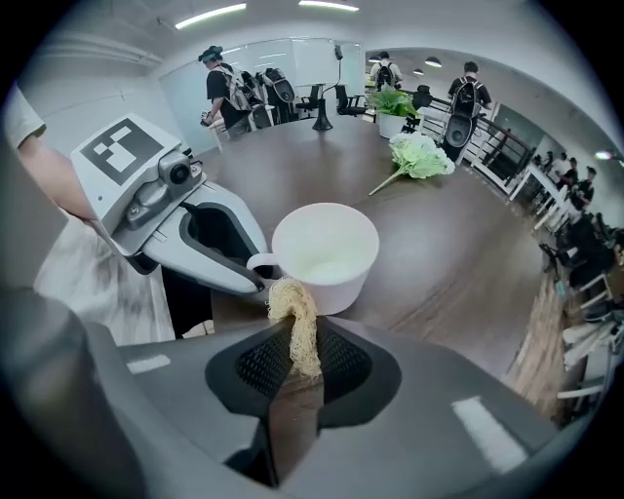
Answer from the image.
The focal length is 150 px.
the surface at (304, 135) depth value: 20.9 in
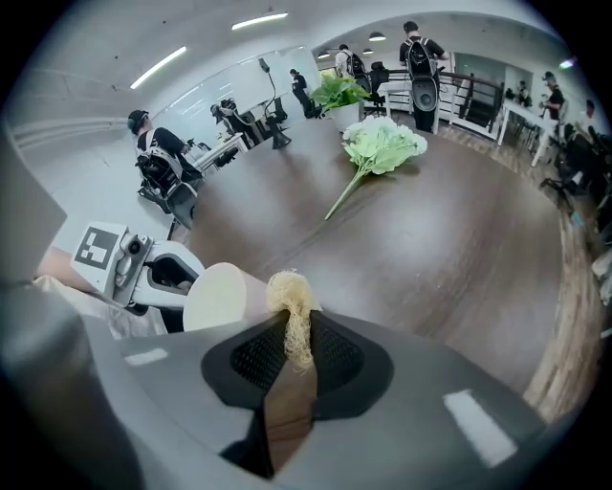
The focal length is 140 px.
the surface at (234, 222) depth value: 13.2 in
